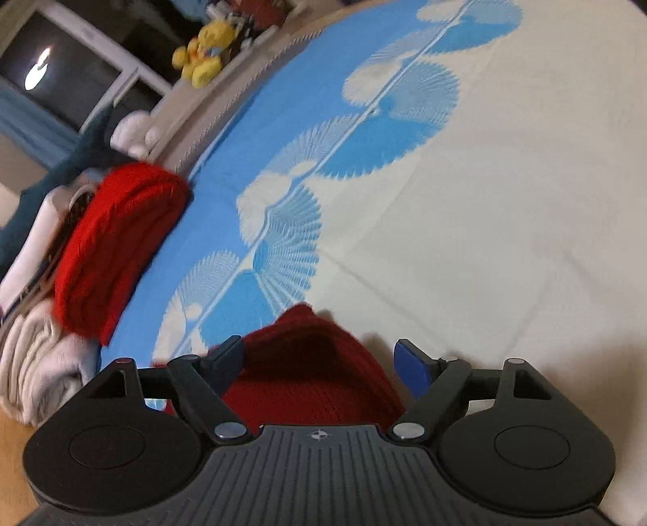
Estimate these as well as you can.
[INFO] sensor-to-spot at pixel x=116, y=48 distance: 129.1 cm
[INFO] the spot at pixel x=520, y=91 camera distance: 25.3 cm
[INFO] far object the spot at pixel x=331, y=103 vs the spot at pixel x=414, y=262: the spot at pixel x=331, y=103
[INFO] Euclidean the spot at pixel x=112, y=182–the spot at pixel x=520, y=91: 97.7 cm
